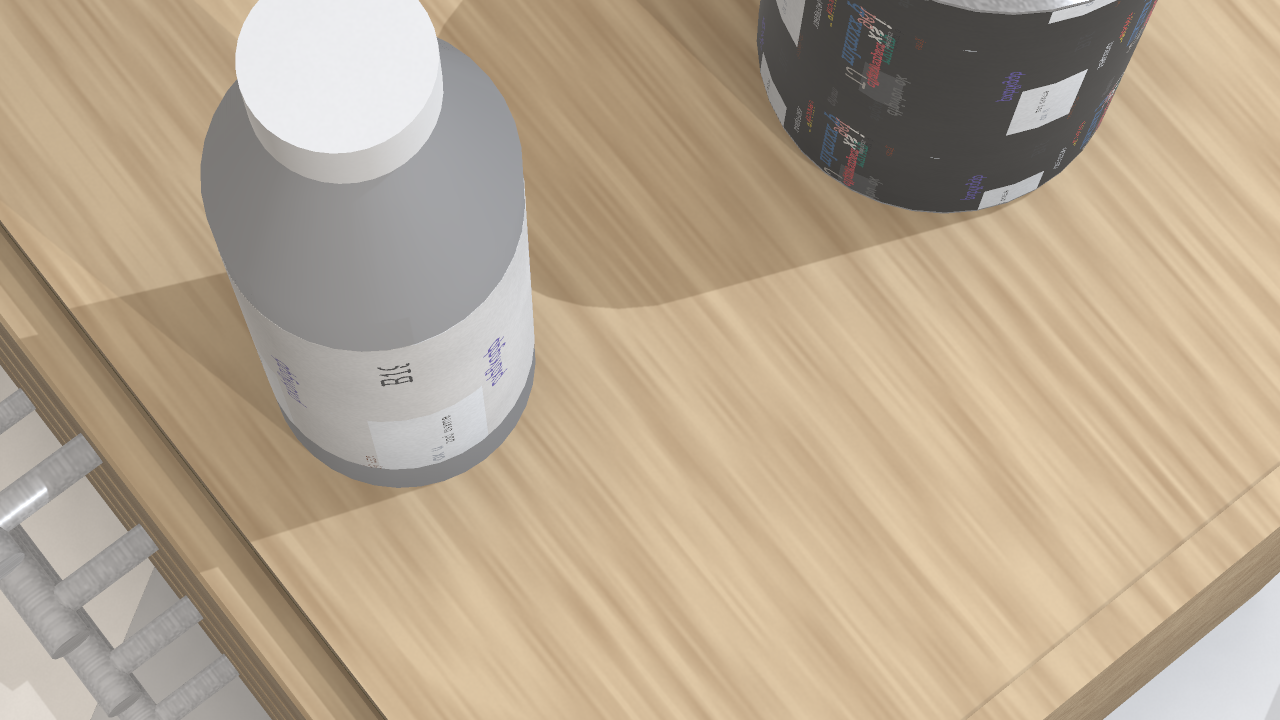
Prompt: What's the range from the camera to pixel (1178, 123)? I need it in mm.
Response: Approximately 599 mm.

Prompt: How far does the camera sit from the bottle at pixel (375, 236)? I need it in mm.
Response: Somewhere near 454 mm.

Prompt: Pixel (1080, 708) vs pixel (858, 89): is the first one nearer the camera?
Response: Nope.

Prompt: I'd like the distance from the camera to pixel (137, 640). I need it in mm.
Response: I'd say 779 mm.

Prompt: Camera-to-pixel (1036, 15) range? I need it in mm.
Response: Pixel (1036, 15) sits about 492 mm away.

